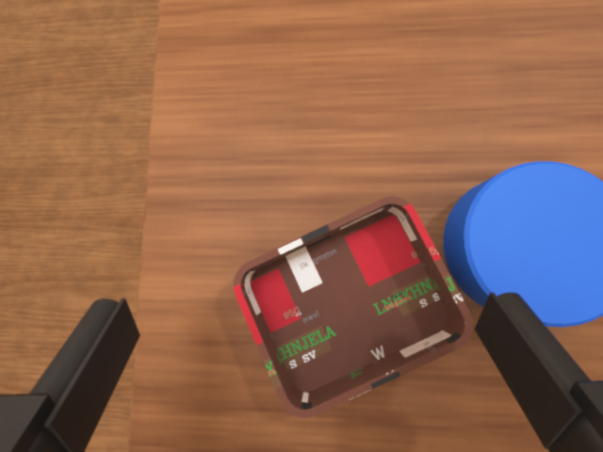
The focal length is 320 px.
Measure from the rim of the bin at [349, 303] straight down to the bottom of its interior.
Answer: Roughly 0.6 inches
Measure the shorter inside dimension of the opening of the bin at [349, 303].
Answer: Roughly 2.0 inches
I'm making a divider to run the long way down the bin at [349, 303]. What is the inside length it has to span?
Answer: Roughly 2.6 inches
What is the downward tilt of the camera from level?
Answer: Roughly 82°
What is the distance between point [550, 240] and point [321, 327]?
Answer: Roughly 3.3 inches
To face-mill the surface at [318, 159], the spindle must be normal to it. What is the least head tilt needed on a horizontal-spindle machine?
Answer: Roughly 90°
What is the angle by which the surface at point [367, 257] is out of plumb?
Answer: Roughly 90°
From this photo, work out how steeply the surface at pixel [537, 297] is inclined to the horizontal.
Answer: Roughly 0°
